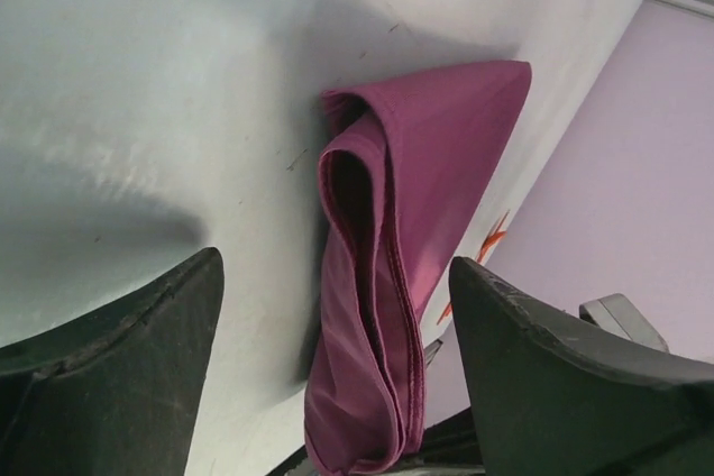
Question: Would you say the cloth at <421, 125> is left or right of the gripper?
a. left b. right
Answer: b

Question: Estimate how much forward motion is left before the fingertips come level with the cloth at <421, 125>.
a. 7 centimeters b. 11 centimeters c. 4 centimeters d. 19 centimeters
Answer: a

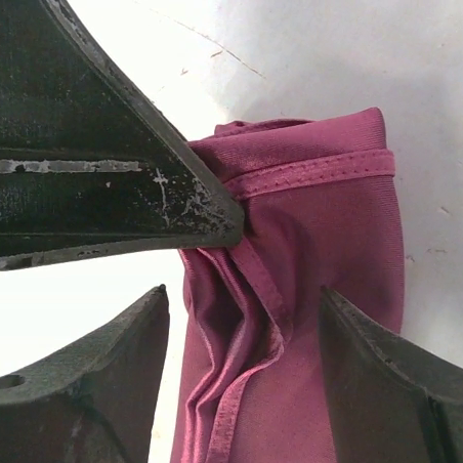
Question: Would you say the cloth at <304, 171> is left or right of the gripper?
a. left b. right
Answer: b

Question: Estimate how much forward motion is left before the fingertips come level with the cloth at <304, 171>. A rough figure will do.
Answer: 2 centimeters

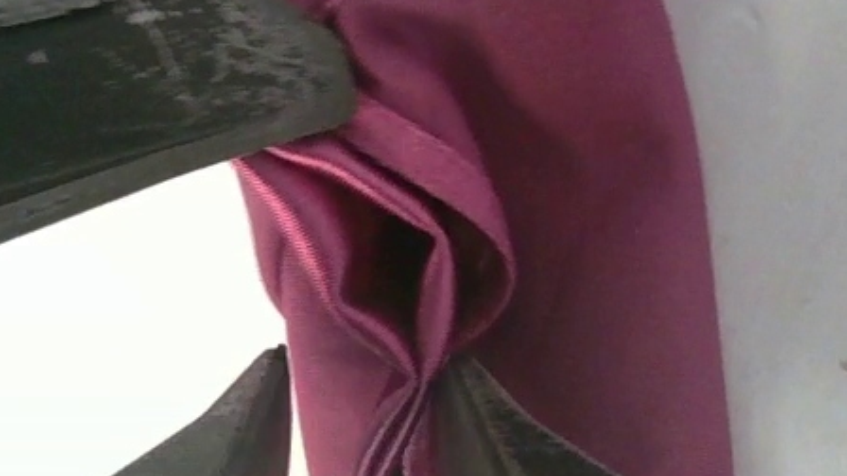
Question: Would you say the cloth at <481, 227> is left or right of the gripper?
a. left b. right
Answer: b

